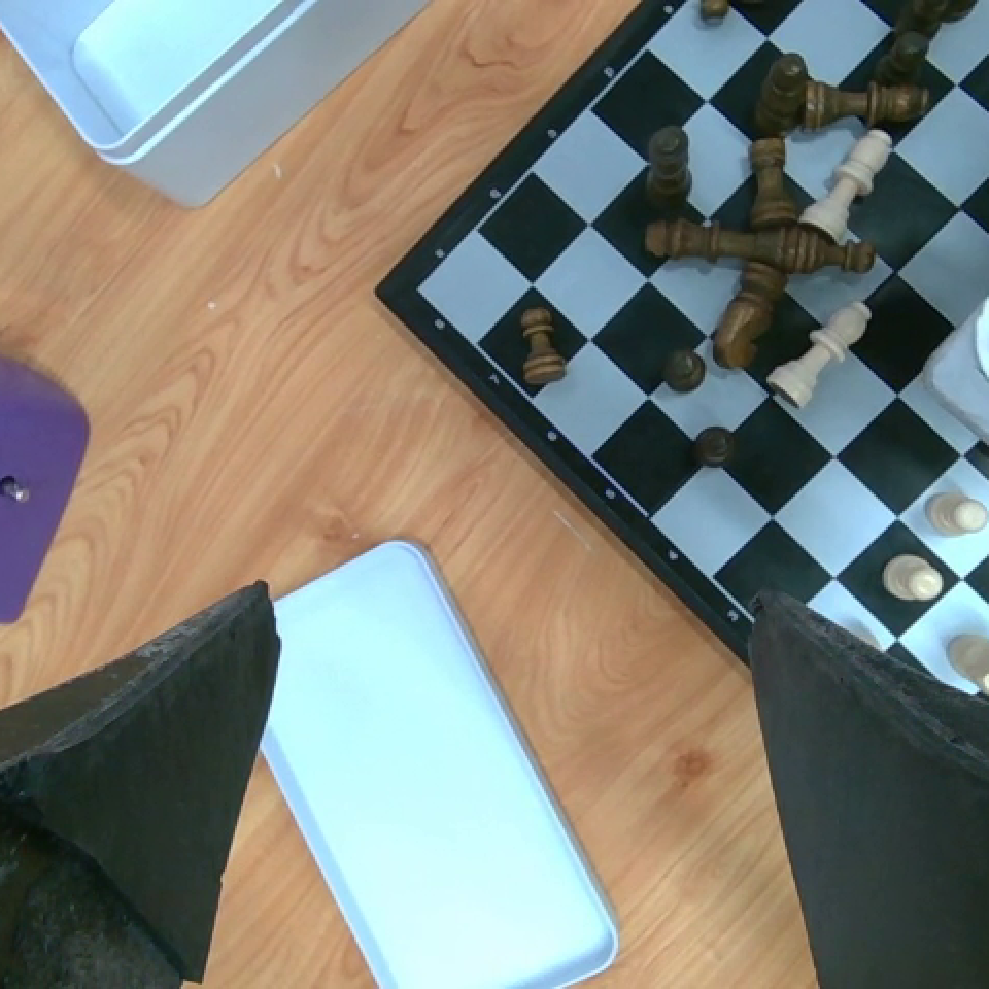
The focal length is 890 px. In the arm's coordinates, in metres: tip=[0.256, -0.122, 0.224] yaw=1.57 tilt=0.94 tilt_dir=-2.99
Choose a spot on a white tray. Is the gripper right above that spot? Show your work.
White tray: pixel (429, 819)
Spot straight below the gripper: (620, 563)
Offset right in the picture ≈ -0.077 m
Offset up in the picture ≈ -0.106 m
Picture right, in the arm's axes = (cos(yaw), sin(yaw)) = (cos(1.57), sin(1.57)) = (0.001, 1.000)
Picture up, in the arm's axes = (-sin(yaw), cos(yaw)) = (-1.000, 0.001)
Move = offset right · picture right + offset up · picture up = -0.077 · (0.001, 1.000) + (-0.106) · (-1.000, 0.001) = (0.106, -0.077) m
Goal = tip + move = (0.256, -0.122) + (0.106, -0.077) = (0.362, -0.199) m
Distance to move = √(0.106² + (-0.077)²) = 0.131 m
Lined up (within 0.02 m)? 0.131 ≥ 0.02, so no
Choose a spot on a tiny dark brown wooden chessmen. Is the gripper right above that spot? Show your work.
Tiny dark brown wooden chessmen: pixel (544, 369)
Spot straight below the gripper: (620, 563)
Offset right in the picture ≈ -0.026 m
Offset up in the picture ≈ 0.073 m
Picture right, in the arm's axes = (cos(yaw), sin(yaw)) = (cos(1.57), sin(1.57)) = (0.001, 1.000)
Picture up, in the arm's axes = (-sin(yaw), cos(yaw)) = (-1.000, 0.001)
Move = offset right · picture right + offset up · picture up = -0.026 · (0.001, 1.000) + 0.073 · (-1.000, 0.001) = (-0.073, -0.026) m
Goal = tip + move = (0.256, -0.122) + (-0.073, -0.026) = (0.183, -0.148) m
Distance to move = √((-0.073)² + (-0.026)²) = 0.077 m
Lined up (within 0.02 m)? 0.077 ≥ 0.02, so no
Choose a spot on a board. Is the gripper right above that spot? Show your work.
Board: pixel (792, 520)
Spot straight below the gripper: (620, 563)
Offset right in the picture ≈ 0.065 m
Offset up in the picture ≈ 0.018 m
Picture right, in the arm's axes = (cos(yaw), sin(yaw)) = (cos(1.57), sin(1.57)) = (0.001, 1.000)
Picture up, in the arm's axes = (-sin(yaw), cos(yaw)) = (-1.000, 0.001)
Move = offset right · picture right + offset up · picture up = 0.065 · (0.001, 1.000) + 0.018 · (-1.000, 0.001) = (-0.018, 0.065) m
Goal = tip + move = (0.256, -0.122) + (-0.018, 0.065) = (0.238, -0.057) m
Distance to move = √((-0.018)² + 0.065²) = 0.067 m
Lined up (within 0.02 m)? 0.067 ≥ 0.02, so no
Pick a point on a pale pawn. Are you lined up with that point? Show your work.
Pale pawn: pixel (854, 176)
Spot straight below the gripper: (620, 563)
Offset right in the picture ≈ 0.085 m
Offset up in the picture ≈ 0.140 m
Picture right, in the arm's axes = (cos(yaw), sin(yaw)) = (cos(1.57), sin(1.57)) = (0.001, 1.000)
Picture up, in the arm's axes = (-sin(yaw), cos(yaw)) = (-1.000, 0.001)
Move = offset right · picture right + offset up · picture up = 0.085 · (0.001, 1.000) + 0.140 · (-1.000, 0.001) = (-0.140, 0.085) m
Goal = tip + move = (0.256, -0.122) + (-0.140, 0.085) = (0.116, -0.037) m
Distance to move = √((-0.140)² + 0.085²) = 0.164 m
Lined up (within 0.02 m)? 0.164 ≥ 0.02, so no
